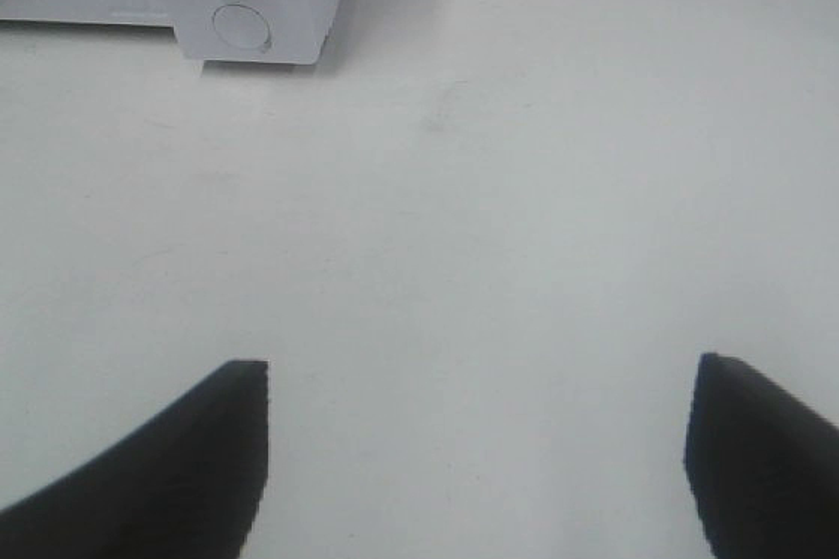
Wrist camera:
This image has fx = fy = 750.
Projected onto the approach axis, the distance from the fingertips to the round button at [241, 27] comes to forty centimetres.
Getting the TCP in line with the round button at [241, 27] takes fifteen centimetres to the left and one centimetre up.
